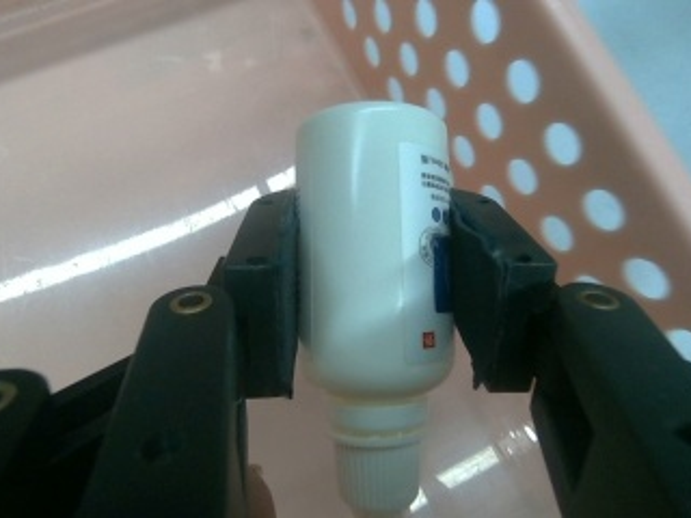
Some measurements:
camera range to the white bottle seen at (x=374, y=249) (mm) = 90
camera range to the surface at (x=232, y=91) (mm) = 160
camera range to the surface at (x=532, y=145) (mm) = 100
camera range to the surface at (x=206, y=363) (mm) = 63
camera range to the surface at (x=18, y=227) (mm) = 144
